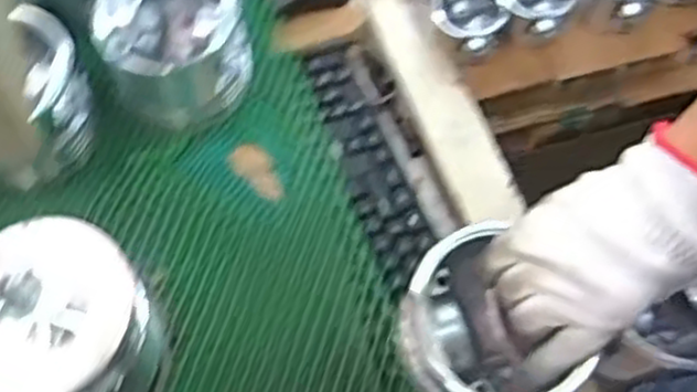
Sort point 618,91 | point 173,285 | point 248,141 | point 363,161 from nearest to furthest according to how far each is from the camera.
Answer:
point 173,285
point 248,141
point 363,161
point 618,91

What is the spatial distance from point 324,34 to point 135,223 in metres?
0.294

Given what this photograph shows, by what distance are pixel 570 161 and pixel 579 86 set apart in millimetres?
181

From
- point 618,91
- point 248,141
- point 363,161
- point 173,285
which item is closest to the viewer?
point 173,285

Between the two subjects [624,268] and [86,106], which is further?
[86,106]

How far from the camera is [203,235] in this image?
0.640 m

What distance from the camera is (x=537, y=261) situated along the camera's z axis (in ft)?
1.570

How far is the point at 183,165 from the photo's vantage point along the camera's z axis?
66.8 cm

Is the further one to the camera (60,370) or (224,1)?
(224,1)

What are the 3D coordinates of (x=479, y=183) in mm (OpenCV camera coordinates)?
(119, -11, 765)

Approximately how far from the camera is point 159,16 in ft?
2.219

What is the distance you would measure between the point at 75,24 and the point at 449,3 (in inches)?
29.97

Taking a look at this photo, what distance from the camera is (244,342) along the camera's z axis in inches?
24.07

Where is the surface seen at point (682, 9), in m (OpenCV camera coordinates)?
(0.535, -0.300, 1.378)

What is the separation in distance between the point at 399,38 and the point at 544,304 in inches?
15.71

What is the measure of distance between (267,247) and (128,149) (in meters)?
0.143

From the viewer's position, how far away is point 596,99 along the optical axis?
147.6 centimetres

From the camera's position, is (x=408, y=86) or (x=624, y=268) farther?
(x=408, y=86)

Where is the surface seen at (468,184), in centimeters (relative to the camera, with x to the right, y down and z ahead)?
(10.9, -1.0, 76.6)

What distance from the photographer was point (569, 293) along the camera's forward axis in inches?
18.51

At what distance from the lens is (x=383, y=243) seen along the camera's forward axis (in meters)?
0.730

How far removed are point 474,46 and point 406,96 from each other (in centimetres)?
55.8

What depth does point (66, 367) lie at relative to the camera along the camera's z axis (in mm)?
492
